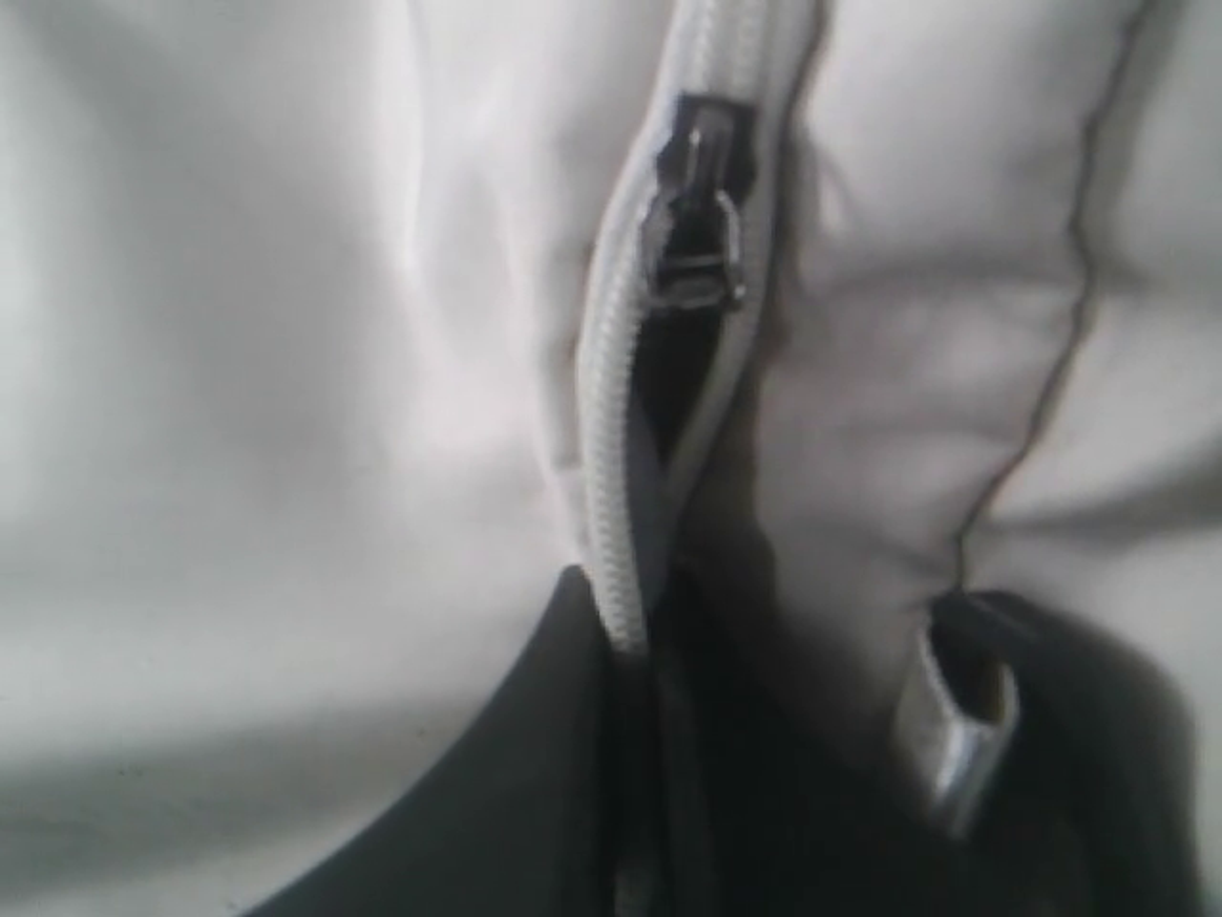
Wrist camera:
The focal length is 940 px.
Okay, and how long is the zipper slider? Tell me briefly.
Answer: Best guess, 2.3 cm.
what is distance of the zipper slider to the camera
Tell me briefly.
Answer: Estimated at 10.2 cm.
